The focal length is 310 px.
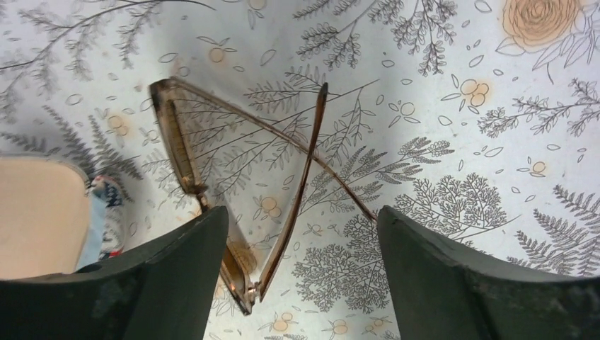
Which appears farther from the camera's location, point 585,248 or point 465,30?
point 585,248

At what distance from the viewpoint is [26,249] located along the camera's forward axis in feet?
0.73

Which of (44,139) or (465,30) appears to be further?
(44,139)

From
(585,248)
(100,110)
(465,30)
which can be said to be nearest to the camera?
(465,30)

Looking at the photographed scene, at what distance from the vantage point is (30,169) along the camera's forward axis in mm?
189

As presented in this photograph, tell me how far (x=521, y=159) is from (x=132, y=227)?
0.26 m

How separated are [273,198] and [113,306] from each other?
0.14 m

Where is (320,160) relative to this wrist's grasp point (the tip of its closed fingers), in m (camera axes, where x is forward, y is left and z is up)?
(0.045, -0.012, 0.027)

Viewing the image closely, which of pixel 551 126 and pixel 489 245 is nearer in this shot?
pixel 551 126

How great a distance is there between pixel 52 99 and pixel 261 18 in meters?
0.14

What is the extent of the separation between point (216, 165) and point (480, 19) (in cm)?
17.5

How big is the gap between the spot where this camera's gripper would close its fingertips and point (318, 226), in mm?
65

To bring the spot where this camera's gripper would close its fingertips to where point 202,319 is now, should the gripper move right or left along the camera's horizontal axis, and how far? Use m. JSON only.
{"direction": "left", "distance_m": 0.037}

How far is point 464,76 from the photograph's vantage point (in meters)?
0.18

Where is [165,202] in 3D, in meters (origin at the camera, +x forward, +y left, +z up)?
(0.208, 0.093, -0.019)

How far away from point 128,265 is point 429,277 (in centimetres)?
8.1

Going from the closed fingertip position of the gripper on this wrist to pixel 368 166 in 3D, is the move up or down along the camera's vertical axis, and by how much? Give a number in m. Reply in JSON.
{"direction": "up", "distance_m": 0.023}

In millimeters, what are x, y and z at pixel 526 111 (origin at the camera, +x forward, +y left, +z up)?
(181, -134, 37)

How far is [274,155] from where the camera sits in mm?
195

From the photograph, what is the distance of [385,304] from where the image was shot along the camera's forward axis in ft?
0.76

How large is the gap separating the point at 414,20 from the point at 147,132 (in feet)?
0.56

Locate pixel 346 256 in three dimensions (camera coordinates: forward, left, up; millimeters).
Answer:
(218, -31, -59)

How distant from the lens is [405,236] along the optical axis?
106 mm

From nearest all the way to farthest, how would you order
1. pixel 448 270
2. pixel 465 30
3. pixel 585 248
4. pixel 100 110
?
1. pixel 448 270
2. pixel 465 30
3. pixel 100 110
4. pixel 585 248

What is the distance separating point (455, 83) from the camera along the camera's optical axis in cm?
17.7

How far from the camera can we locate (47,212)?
0.21m

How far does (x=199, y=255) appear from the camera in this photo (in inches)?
4.33
